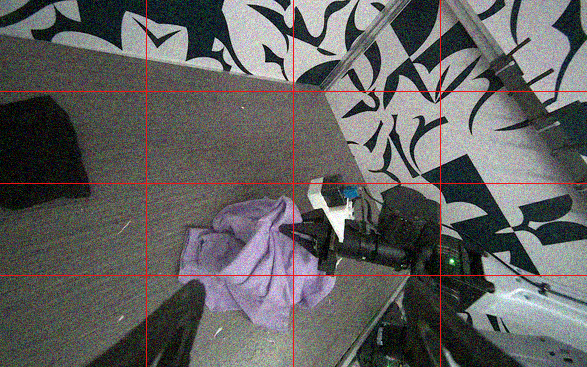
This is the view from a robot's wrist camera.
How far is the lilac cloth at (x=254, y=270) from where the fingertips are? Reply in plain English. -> The lilac cloth at (x=254, y=270) is located 9.4 in from the end effector's fingertips.
